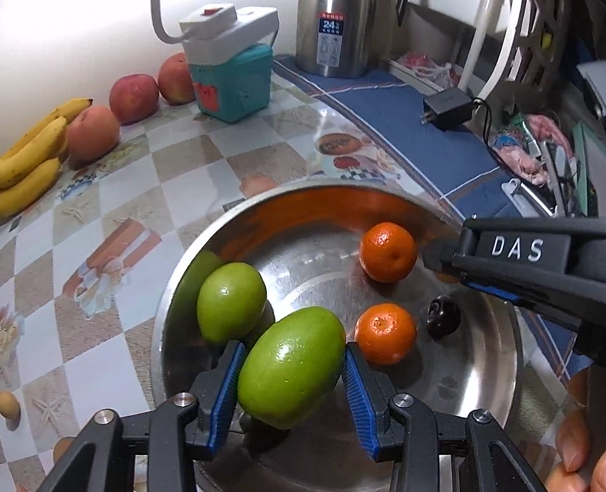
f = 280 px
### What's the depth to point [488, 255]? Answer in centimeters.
6.7 centimeters.

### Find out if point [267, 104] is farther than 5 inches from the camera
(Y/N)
Y.

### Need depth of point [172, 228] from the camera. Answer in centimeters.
20.4 centimeters.

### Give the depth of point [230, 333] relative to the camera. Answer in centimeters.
13.8 centimeters.

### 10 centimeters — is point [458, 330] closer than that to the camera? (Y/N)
N.

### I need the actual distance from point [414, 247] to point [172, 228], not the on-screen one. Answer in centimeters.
18.3 centimeters.

